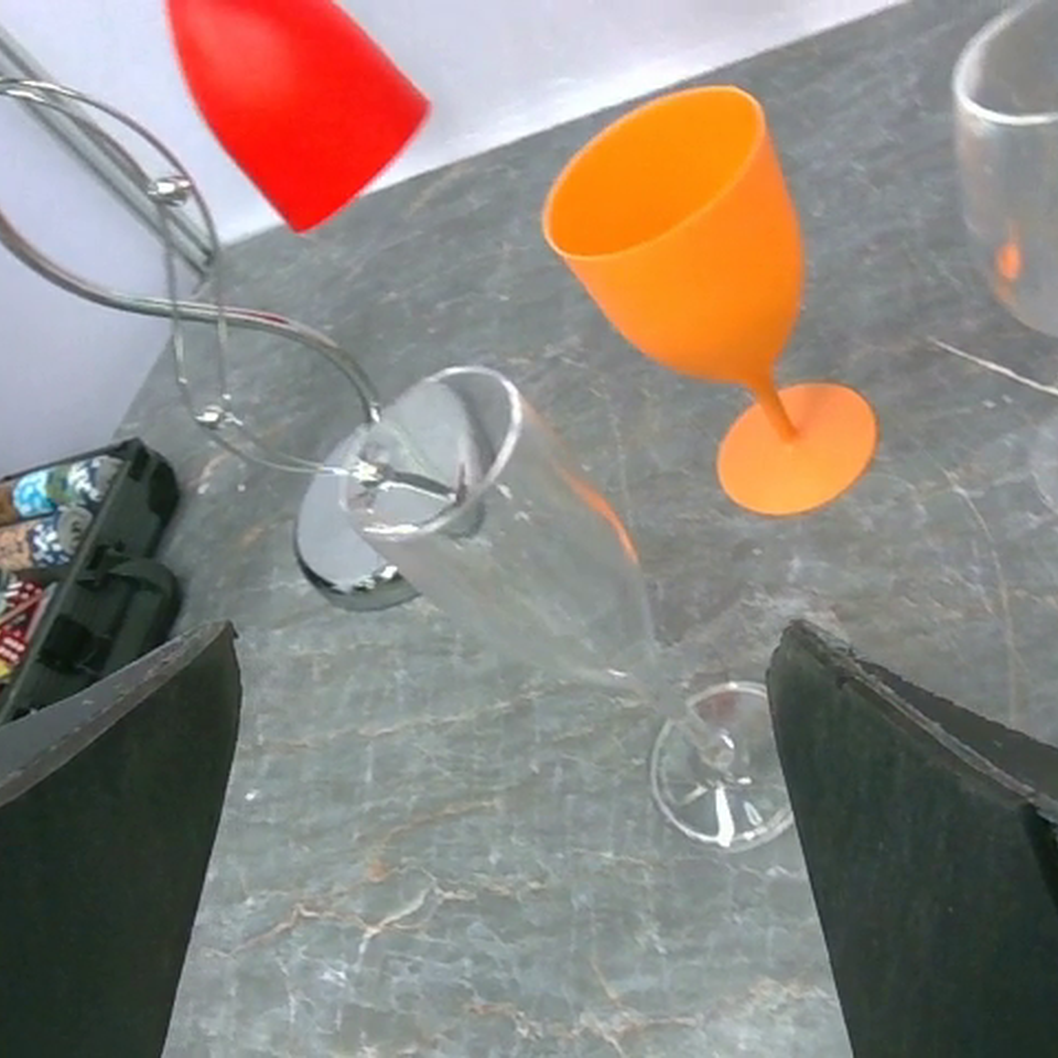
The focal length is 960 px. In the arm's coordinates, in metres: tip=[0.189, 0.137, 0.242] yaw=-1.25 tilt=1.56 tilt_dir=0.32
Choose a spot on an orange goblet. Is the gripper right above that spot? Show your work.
Orange goblet: at (695, 263)
Where the gripper would land: (889, 973)
Gap right in the image ≈ 0.020 m (as if seen from straight overhead; perspective puts the point's pixel left of the landing spot)
Gap up in the image ≈ 0.187 m
Image right, in the arm's axes = (cos(yaw), sin(yaw)) = (cos(-1.25), sin(-1.25)) = (0.315, -0.949)
Image up, in the arm's axes = (-sin(yaw), cos(yaw)) = (0.949, 0.315)
Move = gap right · image right + gap up · image up = 0.020 · (0.315, -0.949) + 0.187 · (0.949, 0.315) = (0.184, 0.040) m
New position = tip + move = (0.189, 0.137) + (0.184, 0.040) = (0.373, 0.177) m
Length of the move = √(0.184² + 0.040²) = 0.188 m
Lined up (within 0.02 m)? 0.188 ≥ 0.02, so no
